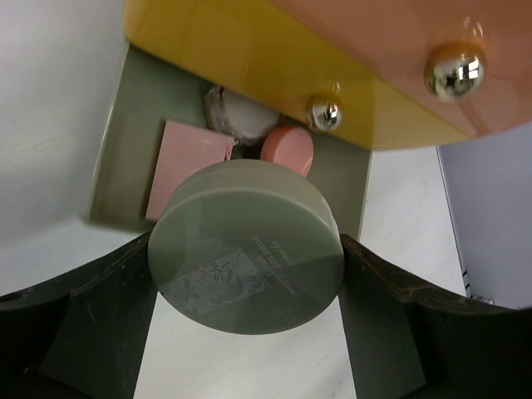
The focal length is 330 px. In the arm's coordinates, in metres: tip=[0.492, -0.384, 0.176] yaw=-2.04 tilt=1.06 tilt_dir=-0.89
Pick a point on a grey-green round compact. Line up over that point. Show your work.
Grey-green round compact: pixel (245, 246)
Where the gripper would land: (248, 239)
Error right in the picture: about -0.020 m
Error up in the picture: about 0.000 m
Picture right, in the arm's axes = (cos(yaw), sin(yaw)) = (cos(-2.04), sin(-2.04)) = (-0.452, -0.892)
Picture up, in the arm's axes = (-sin(yaw), cos(yaw)) = (0.892, -0.452)
Move = error right * picture right + error up * picture up = -0.020 * (-0.452, -0.892) + 0.000 * (0.892, -0.452) = (0.009, 0.018) m
Target = tip + move = (0.492, -0.384) + (0.009, 0.018) = (0.501, -0.366) m
Distance to move = sqrt(0.009^2 + 0.018^2) = 0.02012 m
Already lined up (within 0.02 m)? 0.02012 >= 0.02, so no
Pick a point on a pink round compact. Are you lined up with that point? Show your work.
Pink round compact: pixel (288, 147)
Where the gripper would land: (248, 239)
Error right in the picture: about 0.094 m
Error up in the picture: about 0.067 m
Picture right, in the arm's axes = (cos(yaw), sin(yaw)) = (cos(-2.04), sin(-2.04)) = (-0.452, -0.892)
Picture up, in the arm's axes = (-sin(yaw), cos(yaw)) = (0.892, -0.452)
Move = error right * picture right + error up * picture up = 0.094 * (-0.452, -0.892) + 0.067 * (0.892, -0.452) = (0.017, -0.114) m
Target = tip + move = (0.492, -0.384) + (0.017, -0.114) = (0.509, -0.498) m
Distance to move = sqrt(0.017^2 + (-0.114)^2) = 0.115 m
Lined up (within 0.02 m)? 0.115 >= 0.02, so no
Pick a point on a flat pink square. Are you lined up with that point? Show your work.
Flat pink square: pixel (187, 165)
Where the gripper would land: (248, 239)
Error right in the picture: about 0.014 m, after correcting for the viewing angle (in raw pixels, the point is left of the landing spot)
Error up in the picture: about 0.047 m
Picture right, in the arm's axes = (cos(yaw), sin(yaw)) = (cos(-2.04), sin(-2.04)) = (-0.452, -0.892)
Picture up, in the arm's axes = (-sin(yaw), cos(yaw)) = (0.892, -0.452)
Move = error right * picture right + error up * picture up = 0.014 * (-0.452, -0.892) + 0.047 * (0.892, -0.452) = (0.036, -0.034) m
Target = tip + move = (0.492, -0.384) + (0.036, -0.034) = (0.528, -0.418) m
Distance to move = sqrt(0.036^2 + (-0.034)^2) = 0.050 m
Lined up (within 0.02 m)? 0.050 >= 0.02, so no
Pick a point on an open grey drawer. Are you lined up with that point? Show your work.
Open grey drawer: pixel (132, 141)
Where the gripper would land: (248, 239)
Error right in the picture: about -0.024 m
Error up in the picture: about 0.062 m
Picture right, in the arm's axes = (cos(yaw), sin(yaw)) = (cos(-2.04), sin(-2.04)) = (-0.452, -0.892)
Picture up, in the arm's axes = (-sin(yaw), cos(yaw)) = (0.892, -0.452)
Move = error right * picture right + error up * picture up = -0.024 * (-0.452, -0.892) + 0.062 * (0.892, -0.452) = (0.066, -0.007) m
Target = tip + move = (0.492, -0.384) + (0.066, -0.007) = (0.558, -0.391) m
Distance to move = sqrt(0.066^2 + (-0.007)^2) = 0.066 m
Lined up (within 0.02 m)? 0.066 >= 0.02, so no
